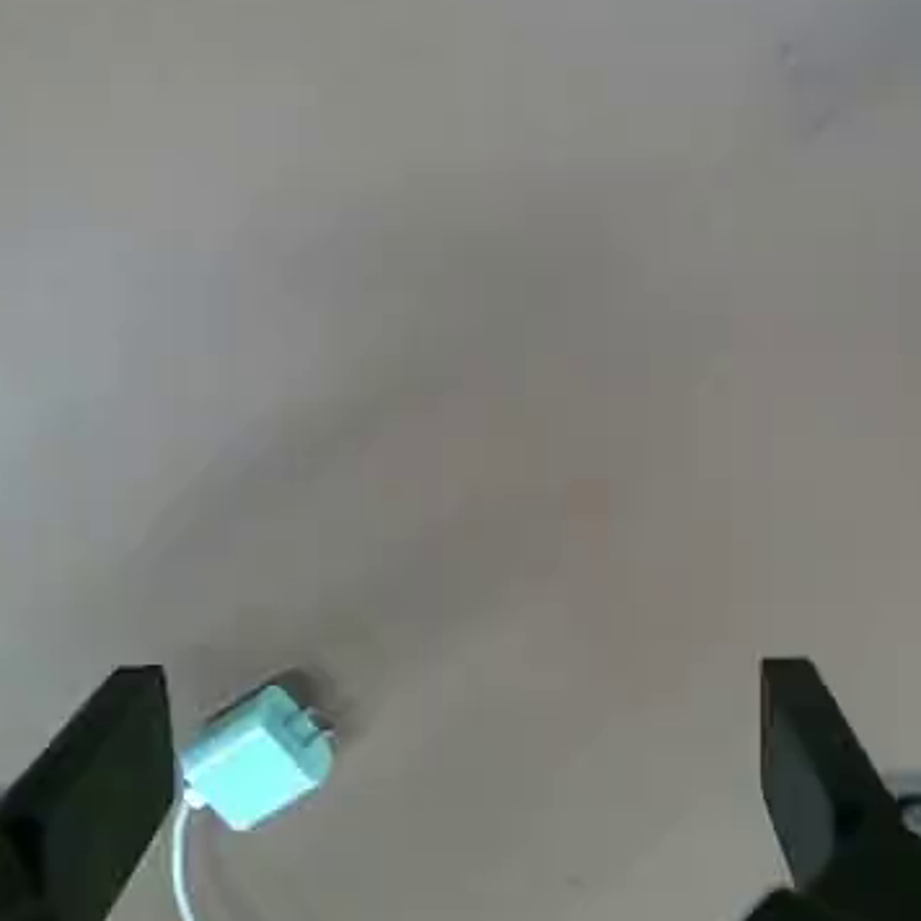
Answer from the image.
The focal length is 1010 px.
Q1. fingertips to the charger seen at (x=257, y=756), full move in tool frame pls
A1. 10.0 cm to the left; 14.8 cm down; 22.5 cm forward

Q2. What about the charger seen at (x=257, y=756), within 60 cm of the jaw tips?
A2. yep

